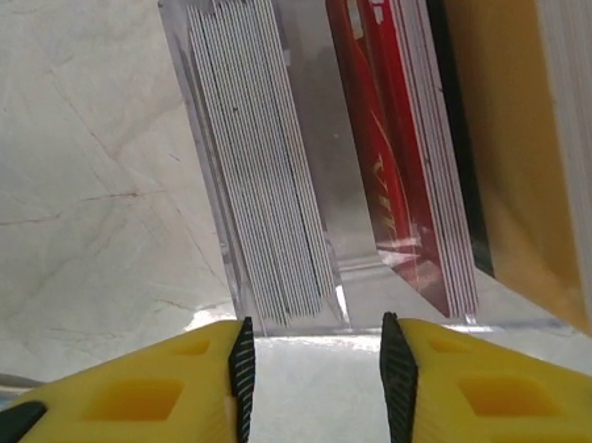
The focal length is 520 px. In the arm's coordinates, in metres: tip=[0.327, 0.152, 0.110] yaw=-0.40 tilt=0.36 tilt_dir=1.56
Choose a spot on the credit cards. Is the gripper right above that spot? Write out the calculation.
Credit cards: pixel (395, 137)
Spot straight below the gripper: (340, 265)
Error right in the image: about 0.014 m
Error up in the image: about 0.034 m
Image right, in the arm's axes = (cos(yaw), sin(yaw)) = (cos(-0.40), sin(-0.40)) = (0.921, -0.389)
Image up, in the arm's axes = (-sin(yaw), cos(yaw)) = (0.389, 0.921)
Move = error right * image right + error up * image up = 0.014 * (0.921, -0.389) + 0.034 * (0.389, 0.921) = (0.026, 0.026) m
New position = tip + move = (0.327, 0.152) + (0.026, 0.026) = (0.353, 0.178) m
Distance to move = sqrt(0.026^2 + 0.026^2) = 0.037 m
Lined up (within 0.02 m)? 0.037 >= 0.02, so no
